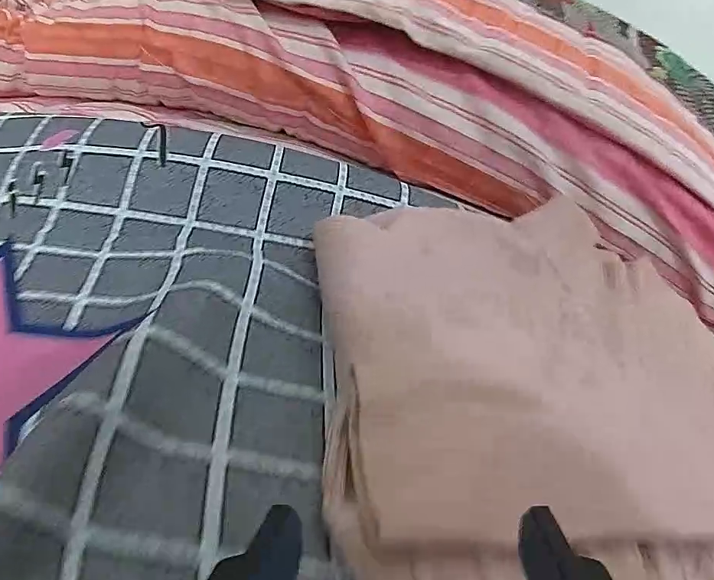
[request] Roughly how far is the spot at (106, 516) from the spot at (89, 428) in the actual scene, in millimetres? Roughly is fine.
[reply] 29 mm
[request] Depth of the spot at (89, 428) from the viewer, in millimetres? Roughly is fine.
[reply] 130 mm
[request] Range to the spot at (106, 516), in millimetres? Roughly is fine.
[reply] 117 mm
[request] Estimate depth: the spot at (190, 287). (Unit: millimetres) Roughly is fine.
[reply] 202 mm
